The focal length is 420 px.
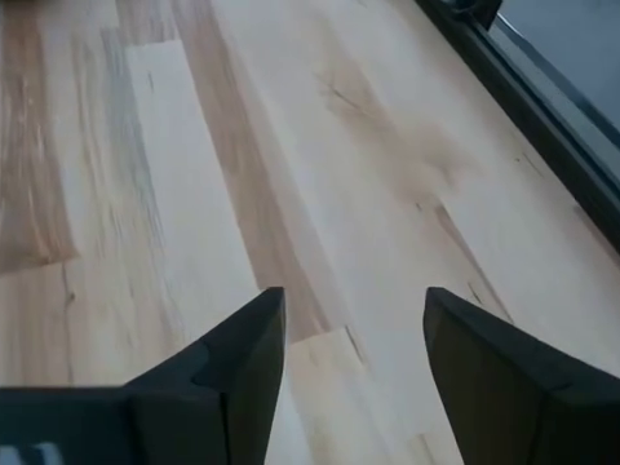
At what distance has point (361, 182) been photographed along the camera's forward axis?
281mm

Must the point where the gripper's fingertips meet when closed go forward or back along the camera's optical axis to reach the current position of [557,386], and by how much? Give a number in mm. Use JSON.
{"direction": "back", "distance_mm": 50}

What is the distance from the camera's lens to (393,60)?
1.168 feet

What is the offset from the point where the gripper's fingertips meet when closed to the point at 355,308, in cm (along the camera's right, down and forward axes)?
(1.3, 2.3, 12.5)

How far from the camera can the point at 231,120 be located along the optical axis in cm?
30.2

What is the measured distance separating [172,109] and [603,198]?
0.998ft

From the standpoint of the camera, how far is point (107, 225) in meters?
0.249

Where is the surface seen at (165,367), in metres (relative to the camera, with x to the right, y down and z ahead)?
(-0.022, 0.021, 0.065)

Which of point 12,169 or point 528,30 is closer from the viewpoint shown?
point 12,169

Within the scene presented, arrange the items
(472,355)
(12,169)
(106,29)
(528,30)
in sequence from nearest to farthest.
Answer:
(472,355), (12,169), (106,29), (528,30)

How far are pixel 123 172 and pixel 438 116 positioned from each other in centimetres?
23.2

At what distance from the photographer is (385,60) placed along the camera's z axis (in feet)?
1.165

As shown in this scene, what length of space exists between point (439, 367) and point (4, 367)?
0.212 m

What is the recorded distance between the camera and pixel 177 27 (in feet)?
1.162

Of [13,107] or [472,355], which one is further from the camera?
[13,107]

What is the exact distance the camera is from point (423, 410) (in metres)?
0.207

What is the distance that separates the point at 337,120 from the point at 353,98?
0.094 feet

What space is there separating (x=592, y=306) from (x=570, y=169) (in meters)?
0.100

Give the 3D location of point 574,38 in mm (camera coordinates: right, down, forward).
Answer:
(1284, -945, 1991)

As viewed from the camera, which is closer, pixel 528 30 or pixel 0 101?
pixel 0 101

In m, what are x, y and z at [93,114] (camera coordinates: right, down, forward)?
(-0.152, -0.083, 0.295)

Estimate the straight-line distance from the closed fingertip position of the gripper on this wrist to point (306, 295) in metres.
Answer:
0.129

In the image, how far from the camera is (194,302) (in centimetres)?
22.8

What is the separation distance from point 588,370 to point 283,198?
0.718ft

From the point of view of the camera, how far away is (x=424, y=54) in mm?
363

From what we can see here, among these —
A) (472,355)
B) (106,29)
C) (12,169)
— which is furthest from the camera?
(106,29)

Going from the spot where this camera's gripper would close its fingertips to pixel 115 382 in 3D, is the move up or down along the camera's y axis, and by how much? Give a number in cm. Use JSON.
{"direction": "down", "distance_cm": 5.4}
